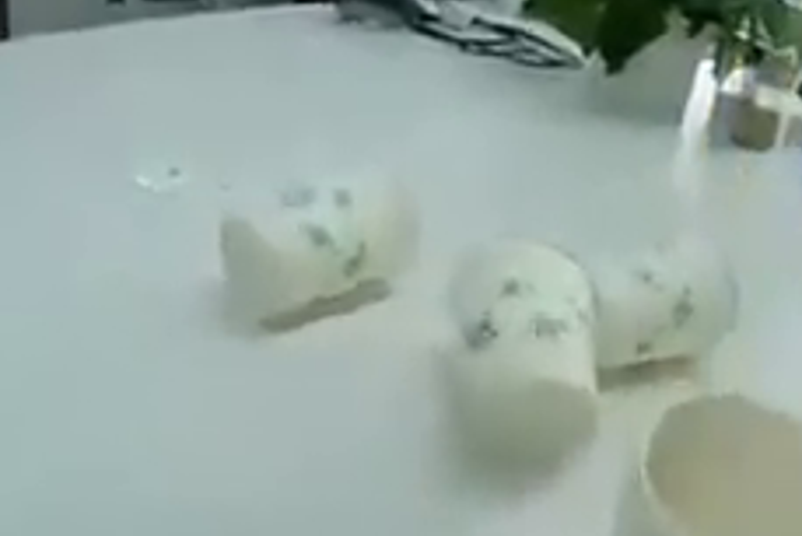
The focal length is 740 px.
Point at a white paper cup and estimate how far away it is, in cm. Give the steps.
Pixel: (323, 243)
Opposite edges: (225, 277), (411, 205)
Span in the image = √((411 - 225)² + (277 - 205)²) = 199 px
Actual span ≈ 10.7 cm
Distance = focal length × actual span / span in the image = 740 × 10.7 / 199 = 39.8 cm
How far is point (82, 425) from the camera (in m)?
0.31
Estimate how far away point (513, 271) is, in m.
0.33
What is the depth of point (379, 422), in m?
0.33
